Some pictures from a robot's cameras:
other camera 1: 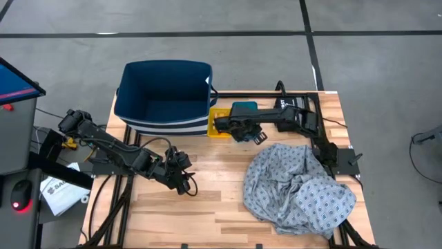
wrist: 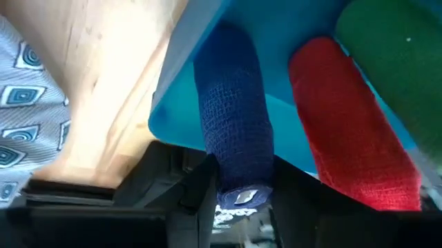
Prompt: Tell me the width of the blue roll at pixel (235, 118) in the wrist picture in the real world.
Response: 0.032m.

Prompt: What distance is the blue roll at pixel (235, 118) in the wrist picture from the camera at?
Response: 0.099m.

